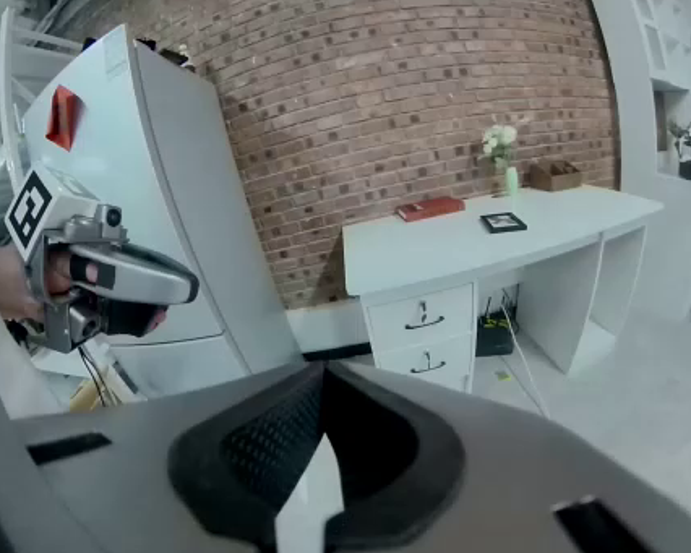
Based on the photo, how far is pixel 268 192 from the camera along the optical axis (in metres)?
1.037

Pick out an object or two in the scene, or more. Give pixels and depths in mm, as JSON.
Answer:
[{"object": "brick wall", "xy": [380, 65], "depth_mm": 807}]

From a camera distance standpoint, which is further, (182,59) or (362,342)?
(362,342)

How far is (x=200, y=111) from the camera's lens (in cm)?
65.1

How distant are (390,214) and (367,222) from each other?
116 mm

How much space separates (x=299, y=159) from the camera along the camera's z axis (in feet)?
3.216

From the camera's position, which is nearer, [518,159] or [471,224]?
[471,224]

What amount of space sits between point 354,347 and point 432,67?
4.768ft

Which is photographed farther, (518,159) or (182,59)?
(518,159)

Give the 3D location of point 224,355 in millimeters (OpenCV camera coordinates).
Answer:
(-347, 238, 660)

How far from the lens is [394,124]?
921 millimetres

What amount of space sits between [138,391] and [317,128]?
52.38 inches

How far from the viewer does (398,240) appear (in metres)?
0.816

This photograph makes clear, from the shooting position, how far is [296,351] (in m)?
1.306

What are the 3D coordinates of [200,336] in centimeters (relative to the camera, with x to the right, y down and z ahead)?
(-41.1, 18.0, 63.5)

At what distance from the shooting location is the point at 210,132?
28.23 inches

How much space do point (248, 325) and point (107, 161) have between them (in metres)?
0.648

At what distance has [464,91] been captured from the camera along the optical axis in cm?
85.3
